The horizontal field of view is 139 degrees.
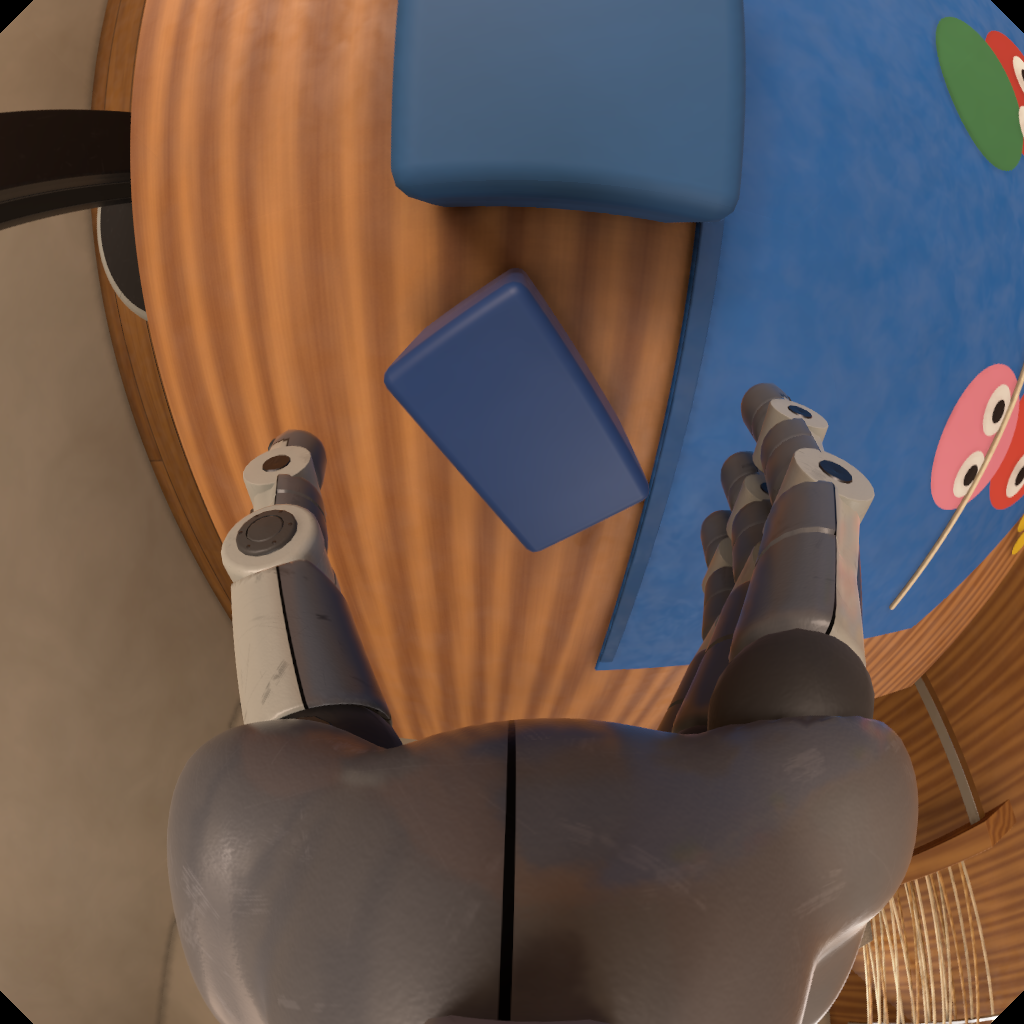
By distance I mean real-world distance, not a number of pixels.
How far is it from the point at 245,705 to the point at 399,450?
30.6 cm

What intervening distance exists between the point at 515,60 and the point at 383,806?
0.794 feet

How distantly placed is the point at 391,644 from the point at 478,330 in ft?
1.487

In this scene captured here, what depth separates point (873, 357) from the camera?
26.6 cm

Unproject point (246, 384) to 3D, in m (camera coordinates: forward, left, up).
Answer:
(0.310, 0.234, 0.113)

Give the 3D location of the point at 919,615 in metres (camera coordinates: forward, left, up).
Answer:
(0.509, -0.760, -0.193)

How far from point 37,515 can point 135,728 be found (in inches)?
34.45

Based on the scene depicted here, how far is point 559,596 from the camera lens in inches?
18.14

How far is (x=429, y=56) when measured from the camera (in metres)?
0.109

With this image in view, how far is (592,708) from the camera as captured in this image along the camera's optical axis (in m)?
0.632

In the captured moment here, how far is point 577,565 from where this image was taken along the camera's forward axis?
43.1 centimetres

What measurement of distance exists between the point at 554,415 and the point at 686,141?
0.525ft

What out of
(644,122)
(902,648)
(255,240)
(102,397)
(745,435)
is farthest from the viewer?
(102,397)

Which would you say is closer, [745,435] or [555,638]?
[745,435]

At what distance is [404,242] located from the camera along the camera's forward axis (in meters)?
0.249

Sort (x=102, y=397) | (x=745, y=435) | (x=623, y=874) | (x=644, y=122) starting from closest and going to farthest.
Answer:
(x=623, y=874)
(x=644, y=122)
(x=745, y=435)
(x=102, y=397)

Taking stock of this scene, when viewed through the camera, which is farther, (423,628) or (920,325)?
(423,628)

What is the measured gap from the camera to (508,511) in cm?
25.2

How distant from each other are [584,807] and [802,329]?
370 mm

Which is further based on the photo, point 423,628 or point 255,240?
point 423,628

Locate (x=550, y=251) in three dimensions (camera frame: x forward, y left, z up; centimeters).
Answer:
(25.3, -2.7, 18.0)

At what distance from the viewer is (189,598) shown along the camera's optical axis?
1454 millimetres

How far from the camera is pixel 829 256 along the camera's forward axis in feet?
0.728
